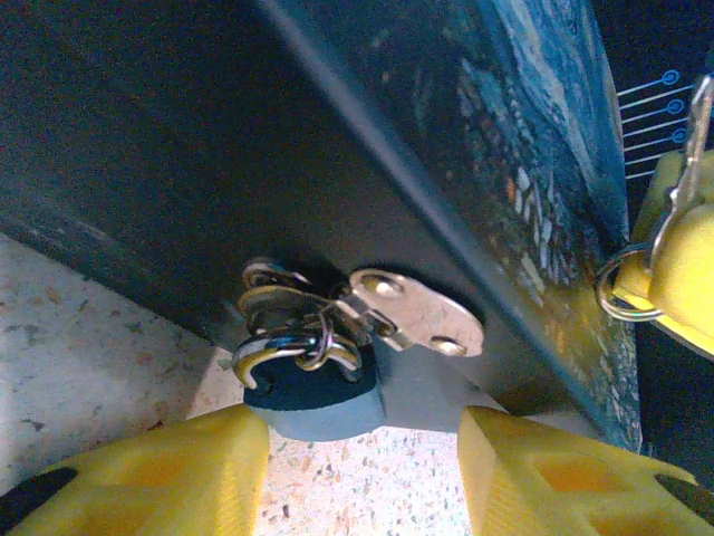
Of the silver hasp at 422,326 and the worktop at 78,336, which one is farther from the camera? In terms of distance to the camera, between the worktop at 78,336 and the silver hasp at 422,326 the larger belongs to the worktop.
Report the depth value at point 304,450. Use centimeters. In this image, the depth of point 304,450 is roughly 12 centimetres.
How far does point 682,500 lie from the point of view of this shot? Use centimeters. Along the camera's viewing axis, point 682,500 is 6 centimetres out.
How far are the worktop at 78,336 and the silver hasp at 422,326 from each other? Use centimeters. The vector from the worktop at 78,336 to the silver hasp at 422,326 has a length of 7 centimetres.
Which one is more distant from the lens: point 556,45 or point 671,423? Out of point 556,45 and point 671,423, the one further from the camera is point 671,423.
Give me the range from the camera to point 557,440. Use centimeters. Point 557,440 sits 7 centimetres from the camera.
